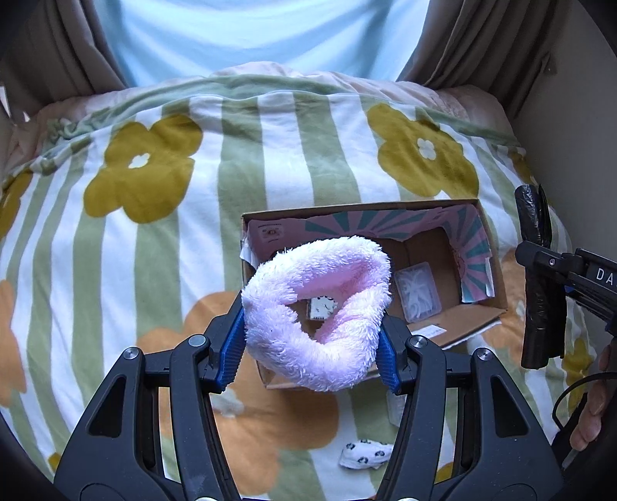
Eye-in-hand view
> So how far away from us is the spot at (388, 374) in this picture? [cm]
7.3
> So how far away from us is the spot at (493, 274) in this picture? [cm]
25.0
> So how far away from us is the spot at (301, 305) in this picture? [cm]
29.8
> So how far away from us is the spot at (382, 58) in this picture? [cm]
68.7
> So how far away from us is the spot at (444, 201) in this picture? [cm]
26.5
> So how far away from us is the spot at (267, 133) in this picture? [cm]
40.5
